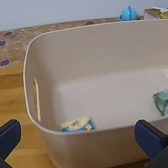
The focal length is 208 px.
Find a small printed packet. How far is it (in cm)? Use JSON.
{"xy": [78, 123], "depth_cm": 30.2}
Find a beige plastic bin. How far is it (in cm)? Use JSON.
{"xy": [134, 30], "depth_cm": 35.7}
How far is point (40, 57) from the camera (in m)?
0.337
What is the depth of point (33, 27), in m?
0.612
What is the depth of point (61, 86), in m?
0.390
